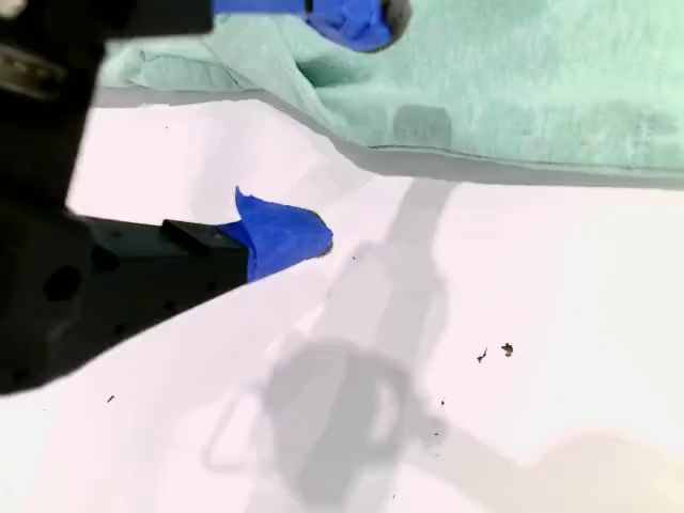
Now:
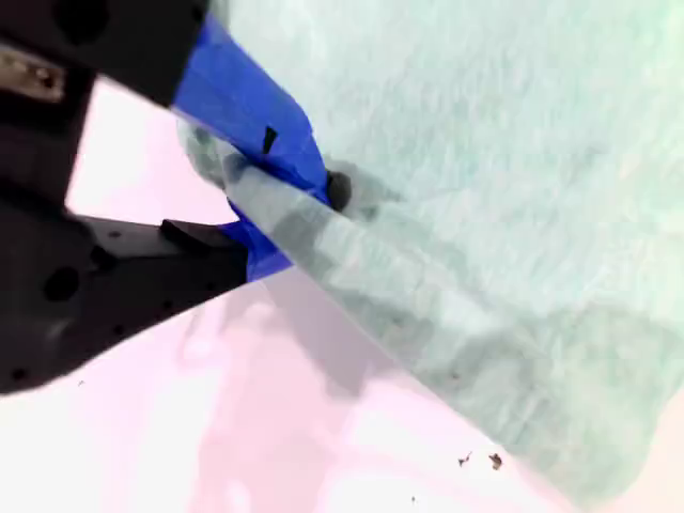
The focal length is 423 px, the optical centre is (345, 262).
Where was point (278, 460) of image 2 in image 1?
[305, 441]
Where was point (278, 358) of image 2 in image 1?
[299, 351]
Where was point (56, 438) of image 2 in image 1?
[62, 484]
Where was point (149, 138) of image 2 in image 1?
[165, 192]
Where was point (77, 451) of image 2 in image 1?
[88, 491]
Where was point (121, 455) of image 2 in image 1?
[139, 481]
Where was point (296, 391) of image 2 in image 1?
[318, 375]
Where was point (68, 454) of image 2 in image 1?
[77, 497]
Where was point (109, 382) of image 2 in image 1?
[126, 412]
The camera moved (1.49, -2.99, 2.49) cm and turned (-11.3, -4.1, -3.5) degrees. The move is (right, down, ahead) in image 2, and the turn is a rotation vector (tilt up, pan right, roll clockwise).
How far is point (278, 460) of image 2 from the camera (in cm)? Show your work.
In image 1: (305, 441)
Lens distortion: small
Without the rotation = (305, 441) rotated by (11.3, 4.1, 3.5) degrees = (329, 347)
Shift in y = 347 - 460 = -113 px
Pixels from centre = 347 - 262 = 85 px
Depth = (focal length * move down - pixels from centre * move ahead) / shift = (423 * (-2.99) - 85 * 2.49) / (-113) = (-1264.77 - 211.65) / (-113) = -1476.42 / (-113) = 13.1 cm
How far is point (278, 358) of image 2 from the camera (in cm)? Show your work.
In image 1: (299, 351)
Lens distortion: small
Without the rotation = (299, 351) rotated by (11.3, 4.1, 3.5) degrees = (327, 264)
Shift in y = 264 - 358 = -94 px
Pixels from centre = 264 - 262 = 2 px
Depth = (focal length * move down - pixels from centre * move ahead) / shift = (423 * (-2.99) - 2 * 2.49) / (-94) = (-1264.77 - 4.98) / (-94) = -1269.75 / (-94) = 13.5 cm
